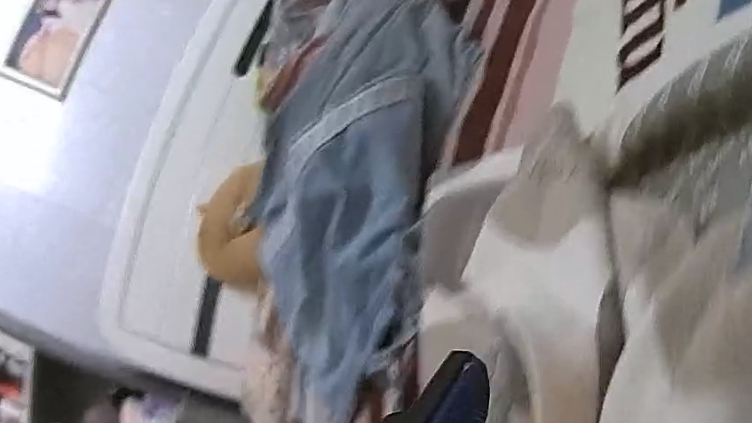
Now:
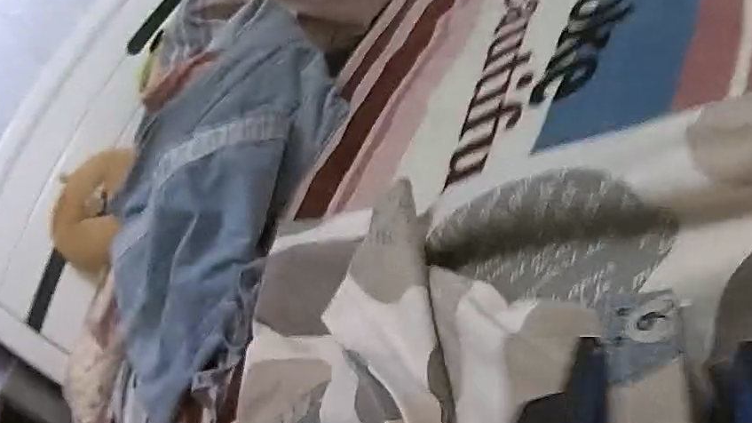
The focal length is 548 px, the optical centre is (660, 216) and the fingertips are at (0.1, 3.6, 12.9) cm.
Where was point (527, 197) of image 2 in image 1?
[748, 55]
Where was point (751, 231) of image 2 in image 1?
out of view
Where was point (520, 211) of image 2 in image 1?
[741, 74]
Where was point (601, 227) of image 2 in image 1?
out of view
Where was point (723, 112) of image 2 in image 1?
out of view
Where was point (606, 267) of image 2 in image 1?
out of view
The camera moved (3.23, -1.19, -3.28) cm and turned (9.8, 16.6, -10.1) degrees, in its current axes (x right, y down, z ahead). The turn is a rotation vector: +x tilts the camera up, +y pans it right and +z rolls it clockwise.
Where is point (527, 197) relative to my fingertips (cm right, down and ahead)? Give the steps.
Match in image 1: (748, 55)
Lens distortion: too large to triangulate
Depth by eye ≈ 18.7 cm
Right of the camera = (x - centre x) · depth / focal length = (527 - 660) · 18.7 / 548 = -4.5 cm
Down from the camera = (y - centre y) · depth / focal length = (197 - 216) · 18.7 / 548 = -0.6 cm
From the fingertips = (right, down, depth) - fingertips = (-4.5, -0.6, 18.7) - (0.1, 3.6, 12.9) = (-4.6, -4.2, 5.8) cm
Is that point where the fingertips would close? no
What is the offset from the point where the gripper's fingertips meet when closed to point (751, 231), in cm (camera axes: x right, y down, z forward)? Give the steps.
Match in image 1: out of view, so can't triangulate
Depth by eye ≈ 14.8 cm
Right of the camera = (x - centre x) · depth / focal length = (751 - 660) · 14.8 / 548 = 2.5 cm
Down from the camera = (y - centre y) · depth / focal length = (231 - 216) · 14.8 / 548 = 0.4 cm
From the fingertips = (right, down, depth) - fingertips = (2.5, 0.4, 14.8) - (0.1, 3.6, 12.9) = (2.4, -3.2, 1.9) cm
Is that point where the fingertips would close? no
